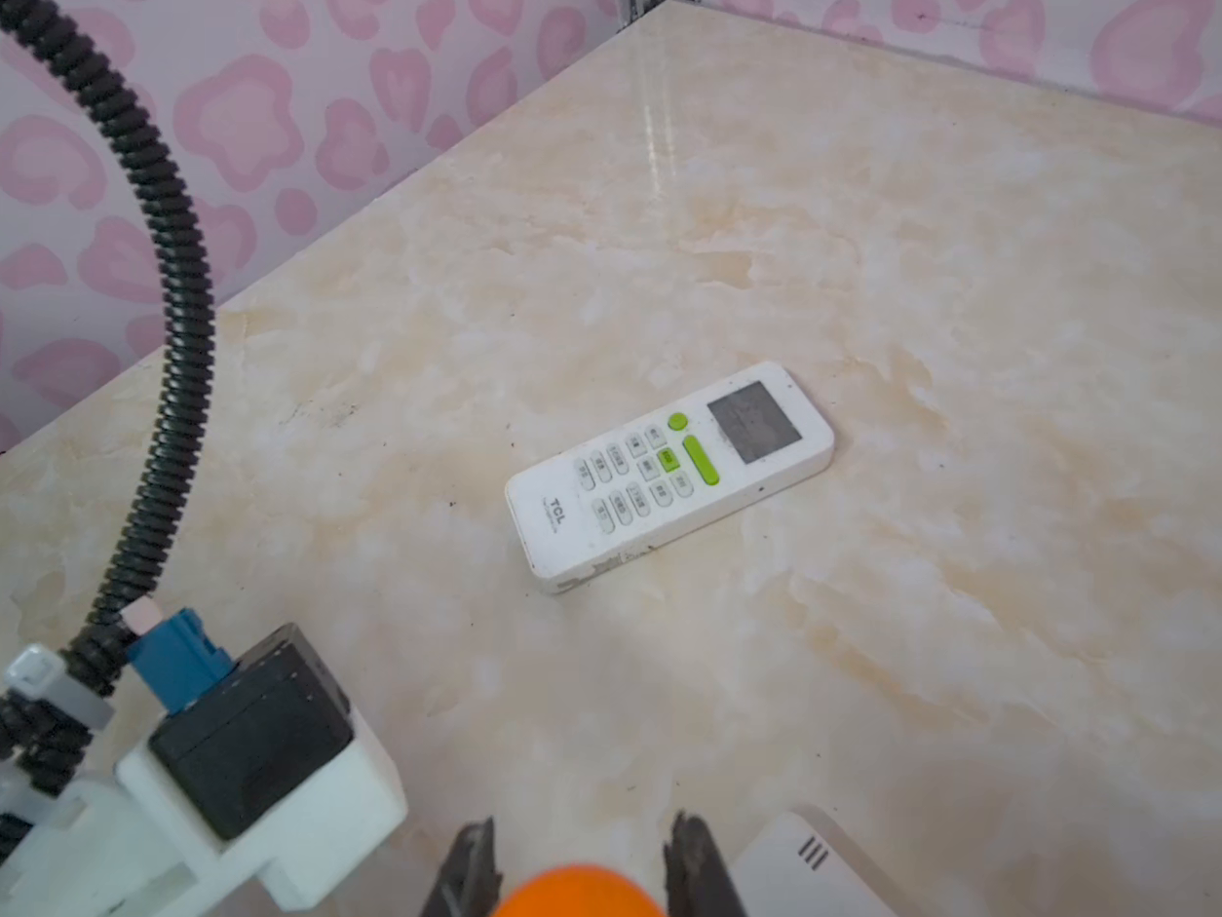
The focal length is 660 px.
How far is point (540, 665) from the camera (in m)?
0.265
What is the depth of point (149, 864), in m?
0.135
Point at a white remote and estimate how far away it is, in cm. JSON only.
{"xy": [738, 440], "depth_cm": 28.4}
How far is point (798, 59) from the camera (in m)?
0.471
